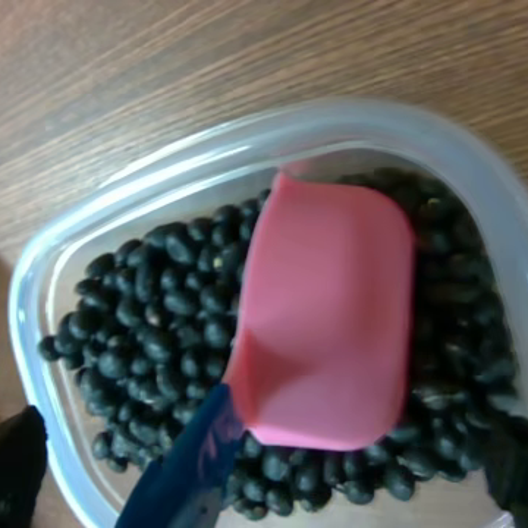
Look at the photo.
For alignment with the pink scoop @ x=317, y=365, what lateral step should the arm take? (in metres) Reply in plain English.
Looks like 0.010 m right.
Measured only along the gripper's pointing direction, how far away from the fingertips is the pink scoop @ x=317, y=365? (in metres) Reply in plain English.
0.019 m or so.
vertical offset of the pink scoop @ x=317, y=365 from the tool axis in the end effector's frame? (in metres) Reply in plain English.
Roughly 0.004 m up.
